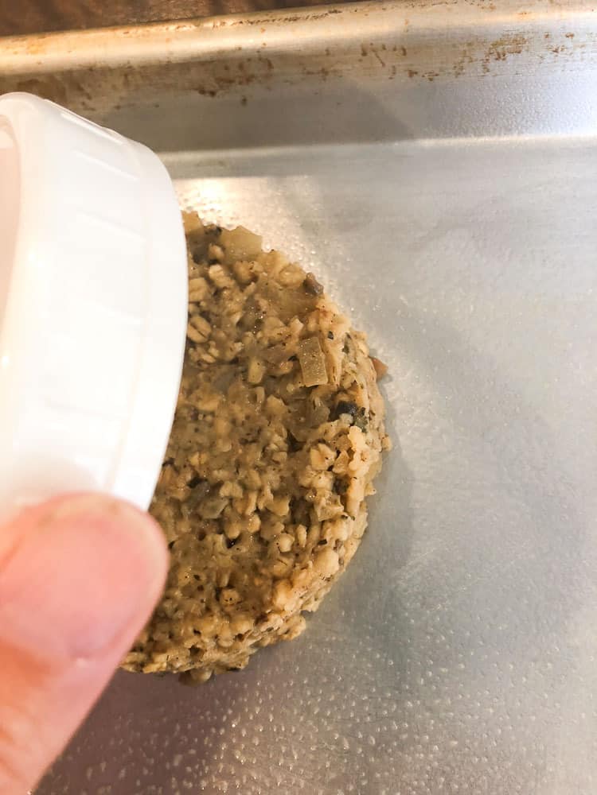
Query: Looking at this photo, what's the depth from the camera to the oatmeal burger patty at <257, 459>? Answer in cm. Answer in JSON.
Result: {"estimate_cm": 19.2}
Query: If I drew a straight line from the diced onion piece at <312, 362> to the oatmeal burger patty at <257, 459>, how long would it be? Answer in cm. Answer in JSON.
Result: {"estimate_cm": 2.0}
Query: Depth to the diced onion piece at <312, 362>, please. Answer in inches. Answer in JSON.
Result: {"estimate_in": 7.7}
